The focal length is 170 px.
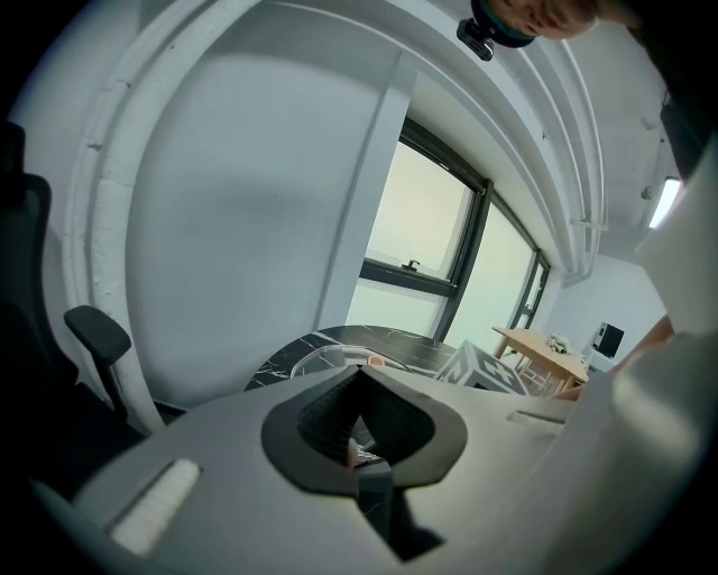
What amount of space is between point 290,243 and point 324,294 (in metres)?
0.19

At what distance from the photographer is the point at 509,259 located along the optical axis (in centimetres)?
142.7

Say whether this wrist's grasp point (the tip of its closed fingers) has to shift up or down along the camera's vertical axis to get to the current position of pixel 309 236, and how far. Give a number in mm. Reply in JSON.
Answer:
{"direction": "up", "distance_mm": 194}

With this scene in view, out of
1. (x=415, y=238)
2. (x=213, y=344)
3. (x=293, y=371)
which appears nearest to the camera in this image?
(x=293, y=371)

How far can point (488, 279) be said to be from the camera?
1.34 metres

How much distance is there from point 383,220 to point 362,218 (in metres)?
0.45

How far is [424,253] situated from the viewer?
106.6 cm

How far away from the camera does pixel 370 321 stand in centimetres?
104.8

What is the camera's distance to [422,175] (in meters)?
0.88

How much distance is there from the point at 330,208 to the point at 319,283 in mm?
236

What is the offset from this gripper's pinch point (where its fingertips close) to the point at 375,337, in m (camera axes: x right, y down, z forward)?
(0.049, 0.130, 0.448)

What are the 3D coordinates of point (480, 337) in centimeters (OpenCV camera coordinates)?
(134.3, 59.4, 158.0)

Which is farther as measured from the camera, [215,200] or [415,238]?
[415,238]

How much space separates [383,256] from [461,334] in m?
1.12

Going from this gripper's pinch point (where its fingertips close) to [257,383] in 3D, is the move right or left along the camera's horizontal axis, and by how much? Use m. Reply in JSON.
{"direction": "left", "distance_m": 0.189}

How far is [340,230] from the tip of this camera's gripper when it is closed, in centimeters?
44.8

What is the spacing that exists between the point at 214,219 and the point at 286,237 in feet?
0.71

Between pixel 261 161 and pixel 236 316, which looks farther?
pixel 236 316

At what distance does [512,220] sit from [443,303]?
1.15 metres

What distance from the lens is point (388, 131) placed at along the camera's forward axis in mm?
440

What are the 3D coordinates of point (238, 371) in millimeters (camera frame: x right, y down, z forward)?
(-447, 326, 510)

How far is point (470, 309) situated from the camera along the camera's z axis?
134.6 centimetres

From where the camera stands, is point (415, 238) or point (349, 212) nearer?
point (349, 212)

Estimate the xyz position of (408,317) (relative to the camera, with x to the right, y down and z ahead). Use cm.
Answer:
(35.1, 23.6, 114.1)

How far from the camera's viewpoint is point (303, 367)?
0.33 metres

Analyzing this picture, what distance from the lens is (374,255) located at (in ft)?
3.12

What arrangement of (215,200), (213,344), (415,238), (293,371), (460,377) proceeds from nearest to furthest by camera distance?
(460,377)
(293,371)
(215,200)
(213,344)
(415,238)
